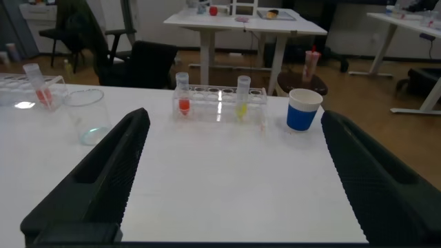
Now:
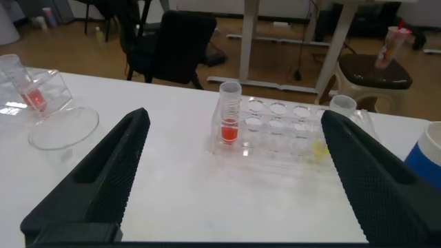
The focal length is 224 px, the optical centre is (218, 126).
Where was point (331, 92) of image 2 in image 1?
hidden
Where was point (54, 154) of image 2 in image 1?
[78, 110]
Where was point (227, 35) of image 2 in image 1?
[188, 65]
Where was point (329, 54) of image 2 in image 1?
[271, 75]
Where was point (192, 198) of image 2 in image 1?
[162, 142]
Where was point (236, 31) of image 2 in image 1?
[196, 61]
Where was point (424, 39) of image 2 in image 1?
[347, 64]
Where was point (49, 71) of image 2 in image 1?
[55, 77]
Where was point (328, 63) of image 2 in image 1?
[271, 82]
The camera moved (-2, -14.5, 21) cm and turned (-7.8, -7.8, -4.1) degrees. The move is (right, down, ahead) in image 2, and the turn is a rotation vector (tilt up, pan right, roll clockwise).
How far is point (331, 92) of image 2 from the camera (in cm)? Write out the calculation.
Match in image 1: hidden, so can't triangulate
Depth ≈ 171.8 cm
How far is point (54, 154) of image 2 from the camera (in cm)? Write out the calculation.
Match in image 1: (78, 110)
Lens distortion: small
Corrected for the turn = (78, 110) rotated by (7.8, 7.8, 4.1) degrees = (117, 73)
Shift in y = 73 − 154 = -81 px
Pixels from centre = 73 − 126 = -53 px
Depth = (focal length × move down − pixels from centre × move ahead) ÷ shift = (224 × (-14.5) − (-53) × 21) ÷ (-81) = (-3248 − (-1113)) ÷ (-81) = -2135 ÷ (-81) = 26.4 cm
